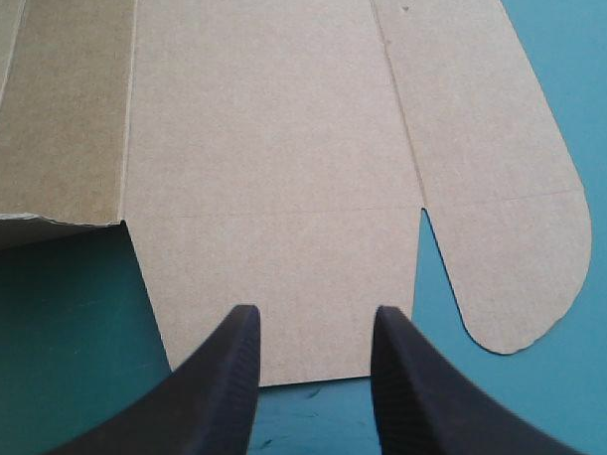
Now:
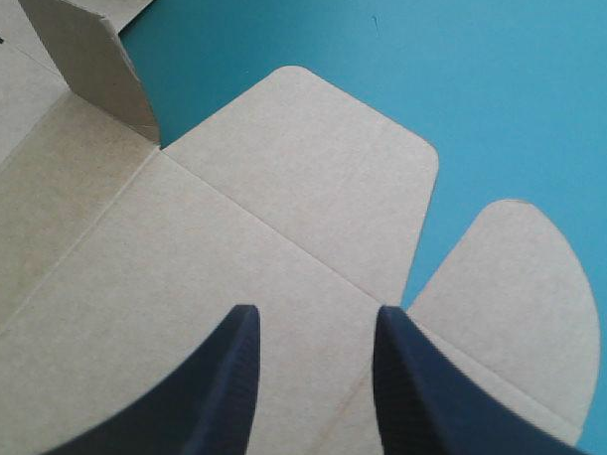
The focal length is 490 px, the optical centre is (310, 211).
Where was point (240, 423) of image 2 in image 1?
on the gripper
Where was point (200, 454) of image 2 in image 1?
on the gripper
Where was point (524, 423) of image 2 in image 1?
on the gripper
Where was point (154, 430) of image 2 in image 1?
on the gripper
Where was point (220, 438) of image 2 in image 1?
on the gripper
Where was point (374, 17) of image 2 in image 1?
out of view
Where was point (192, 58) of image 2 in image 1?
out of view
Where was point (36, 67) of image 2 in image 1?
out of view
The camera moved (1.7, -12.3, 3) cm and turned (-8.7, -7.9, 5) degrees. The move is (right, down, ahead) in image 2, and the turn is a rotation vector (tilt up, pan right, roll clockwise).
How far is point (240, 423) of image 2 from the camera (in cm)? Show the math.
Same point in image 1: it moves with the camera, so can't triangulate
Estimated depth: about 9.9 cm
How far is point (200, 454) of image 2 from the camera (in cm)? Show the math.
Same point in image 1: it moves with the camera, so can't triangulate
Estimated depth: about 6.3 cm
